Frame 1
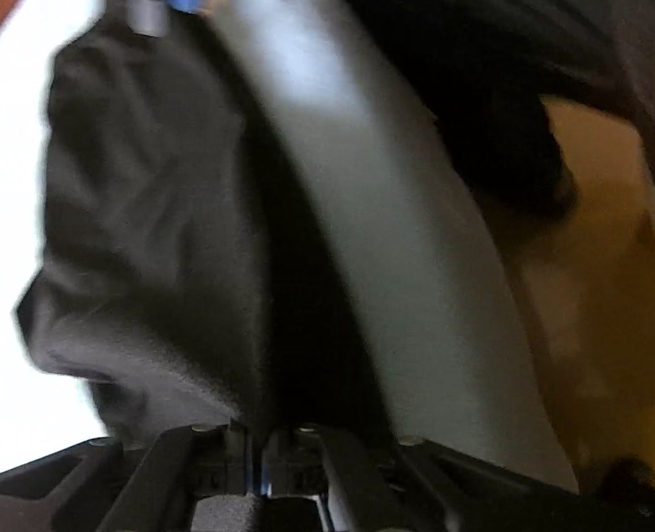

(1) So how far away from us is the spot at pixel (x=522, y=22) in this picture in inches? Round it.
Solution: 10
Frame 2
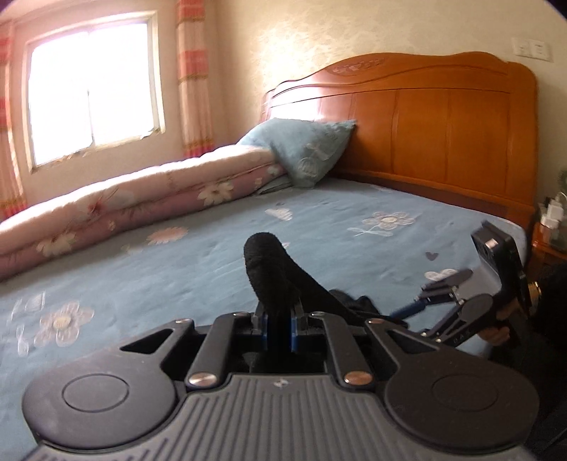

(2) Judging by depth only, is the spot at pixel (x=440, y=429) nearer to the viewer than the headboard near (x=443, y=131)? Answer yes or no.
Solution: Yes
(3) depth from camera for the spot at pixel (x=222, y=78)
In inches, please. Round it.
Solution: 90
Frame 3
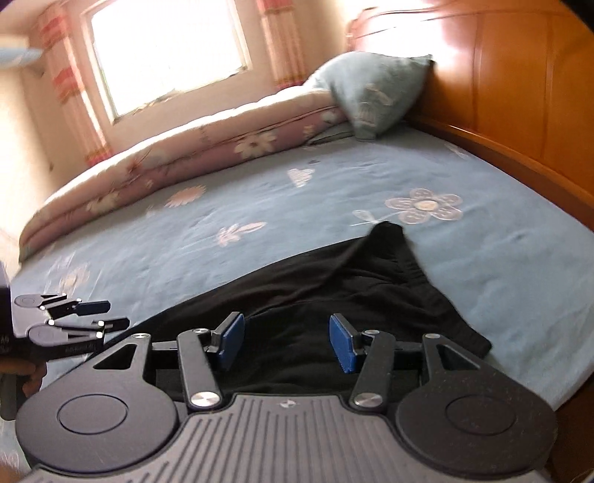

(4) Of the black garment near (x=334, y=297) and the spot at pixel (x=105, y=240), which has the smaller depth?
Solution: black garment near (x=334, y=297)
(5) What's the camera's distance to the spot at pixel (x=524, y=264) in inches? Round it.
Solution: 12
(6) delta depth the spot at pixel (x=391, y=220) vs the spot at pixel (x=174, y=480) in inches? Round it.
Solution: 18
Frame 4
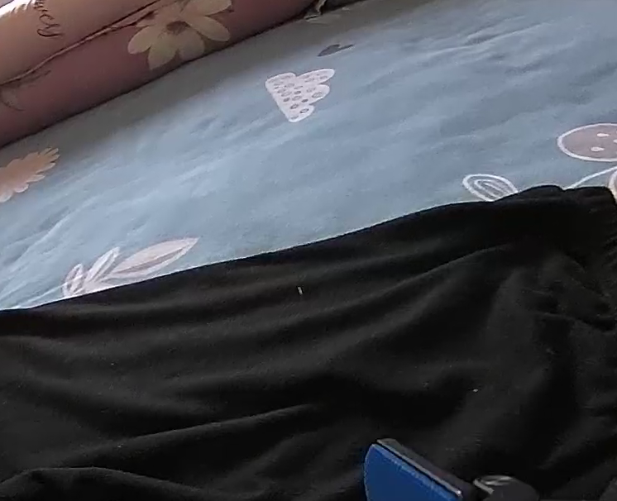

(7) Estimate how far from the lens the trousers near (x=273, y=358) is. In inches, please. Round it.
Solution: 12
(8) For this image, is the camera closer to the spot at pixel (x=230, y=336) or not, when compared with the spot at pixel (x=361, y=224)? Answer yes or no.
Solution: Yes
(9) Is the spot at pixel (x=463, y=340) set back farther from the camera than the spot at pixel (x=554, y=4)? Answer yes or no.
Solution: No
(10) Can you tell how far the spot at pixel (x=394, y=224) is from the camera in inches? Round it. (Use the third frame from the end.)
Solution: 29
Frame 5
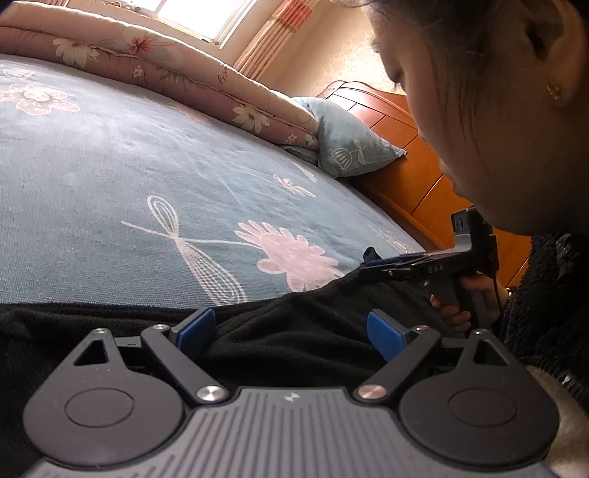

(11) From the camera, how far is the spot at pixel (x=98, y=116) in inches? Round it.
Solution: 12
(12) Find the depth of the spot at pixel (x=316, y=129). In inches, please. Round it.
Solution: 47
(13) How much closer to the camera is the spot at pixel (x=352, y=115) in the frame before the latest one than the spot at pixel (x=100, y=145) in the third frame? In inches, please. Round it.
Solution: 58
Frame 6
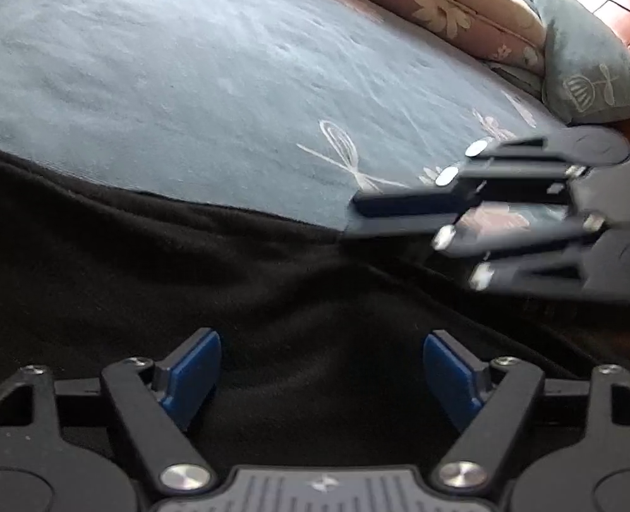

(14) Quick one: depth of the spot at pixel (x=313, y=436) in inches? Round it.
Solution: 6
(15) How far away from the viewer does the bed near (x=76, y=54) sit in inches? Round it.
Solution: 10
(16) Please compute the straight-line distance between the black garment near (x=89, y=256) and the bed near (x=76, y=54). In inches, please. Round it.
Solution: 7
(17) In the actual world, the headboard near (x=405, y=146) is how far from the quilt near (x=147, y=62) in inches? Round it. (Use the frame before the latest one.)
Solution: 47
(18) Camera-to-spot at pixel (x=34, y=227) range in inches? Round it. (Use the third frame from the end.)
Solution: 22
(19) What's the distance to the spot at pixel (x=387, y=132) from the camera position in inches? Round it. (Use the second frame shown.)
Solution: 40
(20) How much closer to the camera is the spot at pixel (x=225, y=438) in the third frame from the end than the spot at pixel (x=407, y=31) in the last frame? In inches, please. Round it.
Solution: 23
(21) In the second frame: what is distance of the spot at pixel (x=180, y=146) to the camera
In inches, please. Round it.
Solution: 93
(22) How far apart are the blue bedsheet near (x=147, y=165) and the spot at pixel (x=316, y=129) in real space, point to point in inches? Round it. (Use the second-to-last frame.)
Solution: 42
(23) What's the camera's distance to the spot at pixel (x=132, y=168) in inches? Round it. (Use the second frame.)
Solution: 85
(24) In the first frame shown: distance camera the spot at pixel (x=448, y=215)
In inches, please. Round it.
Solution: 9
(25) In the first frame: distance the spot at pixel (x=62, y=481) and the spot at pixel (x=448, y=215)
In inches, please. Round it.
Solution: 8
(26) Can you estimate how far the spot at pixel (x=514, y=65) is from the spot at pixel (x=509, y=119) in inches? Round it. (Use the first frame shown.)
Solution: 6
